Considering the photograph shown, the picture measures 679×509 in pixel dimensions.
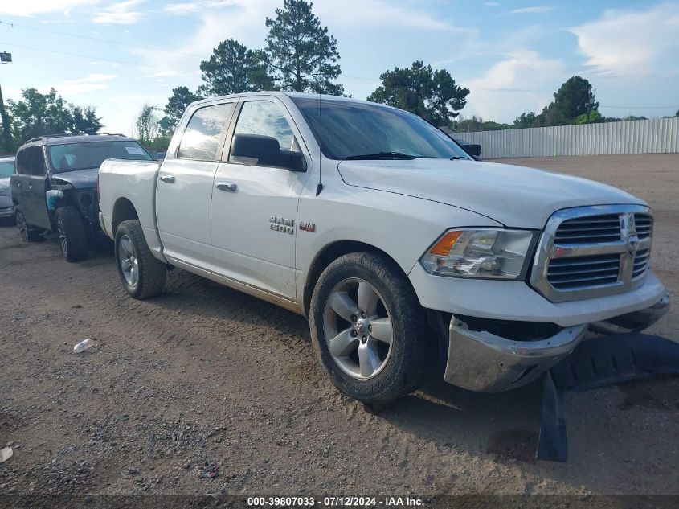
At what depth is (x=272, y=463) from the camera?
9.68 feet

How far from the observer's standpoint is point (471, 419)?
3.37 meters

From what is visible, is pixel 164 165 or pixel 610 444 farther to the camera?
pixel 164 165

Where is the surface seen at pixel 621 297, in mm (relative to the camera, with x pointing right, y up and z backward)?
(1516, -233, -3127)

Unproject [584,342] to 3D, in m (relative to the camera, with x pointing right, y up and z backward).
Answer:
(1.46, -0.52, -3.46)

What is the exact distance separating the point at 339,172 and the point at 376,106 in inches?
55.4

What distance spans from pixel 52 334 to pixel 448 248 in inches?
150

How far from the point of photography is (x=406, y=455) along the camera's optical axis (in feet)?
9.86

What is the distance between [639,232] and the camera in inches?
131

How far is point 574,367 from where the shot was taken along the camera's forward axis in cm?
338

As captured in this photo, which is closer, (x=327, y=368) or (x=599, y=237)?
(x=599, y=237)

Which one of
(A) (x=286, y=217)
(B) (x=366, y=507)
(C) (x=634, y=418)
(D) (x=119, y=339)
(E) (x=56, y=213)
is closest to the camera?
(B) (x=366, y=507)

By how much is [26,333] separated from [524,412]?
424 centimetres

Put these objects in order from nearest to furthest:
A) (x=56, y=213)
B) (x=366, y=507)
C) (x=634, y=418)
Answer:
(x=366, y=507), (x=634, y=418), (x=56, y=213)

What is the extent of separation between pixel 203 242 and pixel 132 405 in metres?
1.59

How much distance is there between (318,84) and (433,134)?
4513cm

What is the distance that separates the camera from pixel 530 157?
47781 mm

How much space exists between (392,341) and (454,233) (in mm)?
689

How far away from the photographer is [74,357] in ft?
14.8

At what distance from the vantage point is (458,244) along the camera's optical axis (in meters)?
2.90

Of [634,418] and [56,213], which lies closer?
[634,418]

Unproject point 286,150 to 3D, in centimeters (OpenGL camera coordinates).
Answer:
(-36, 71, -396)

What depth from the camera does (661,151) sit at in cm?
4391
